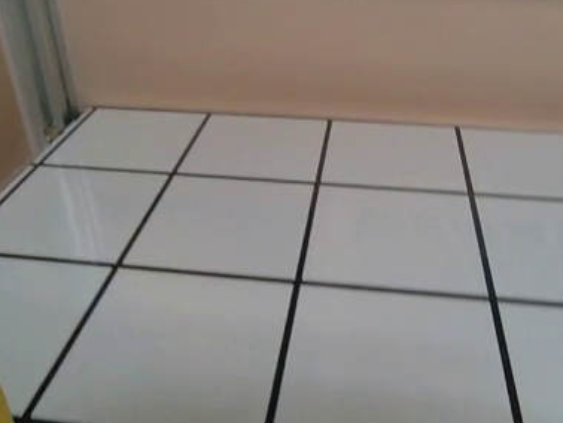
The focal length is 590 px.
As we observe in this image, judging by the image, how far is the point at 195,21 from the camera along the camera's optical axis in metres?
0.487

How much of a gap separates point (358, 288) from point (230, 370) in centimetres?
8.2

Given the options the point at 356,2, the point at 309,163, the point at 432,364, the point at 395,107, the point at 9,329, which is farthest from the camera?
the point at 395,107

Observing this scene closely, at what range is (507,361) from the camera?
0.862 feet

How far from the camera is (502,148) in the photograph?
43.0cm

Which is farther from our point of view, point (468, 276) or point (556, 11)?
point (556, 11)

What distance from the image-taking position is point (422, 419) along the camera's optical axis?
239 millimetres

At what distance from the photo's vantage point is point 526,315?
0.940 feet

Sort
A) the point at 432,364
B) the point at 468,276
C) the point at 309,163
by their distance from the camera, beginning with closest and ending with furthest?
the point at 432,364 < the point at 468,276 < the point at 309,163

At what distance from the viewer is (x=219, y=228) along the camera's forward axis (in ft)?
1.156

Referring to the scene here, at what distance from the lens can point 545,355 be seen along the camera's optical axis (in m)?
0.265

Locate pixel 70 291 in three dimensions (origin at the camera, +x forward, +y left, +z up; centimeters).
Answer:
(30.9, 10.9, -4.1)

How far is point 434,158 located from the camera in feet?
1.376

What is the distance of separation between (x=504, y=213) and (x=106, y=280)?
9.33 inches

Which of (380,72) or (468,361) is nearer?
(468,361)

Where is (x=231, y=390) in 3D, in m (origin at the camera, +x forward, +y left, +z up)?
(0.253, 0.021, -0.076)

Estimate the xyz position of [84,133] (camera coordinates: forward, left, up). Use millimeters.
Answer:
(462, 154, 61)

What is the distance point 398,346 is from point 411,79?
275 millimetres

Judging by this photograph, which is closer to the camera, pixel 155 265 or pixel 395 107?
pixel 155 265

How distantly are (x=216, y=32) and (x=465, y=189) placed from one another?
0.804 ft

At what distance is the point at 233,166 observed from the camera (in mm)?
415

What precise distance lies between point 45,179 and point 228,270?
16.7cm

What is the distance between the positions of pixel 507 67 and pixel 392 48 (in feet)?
0.303
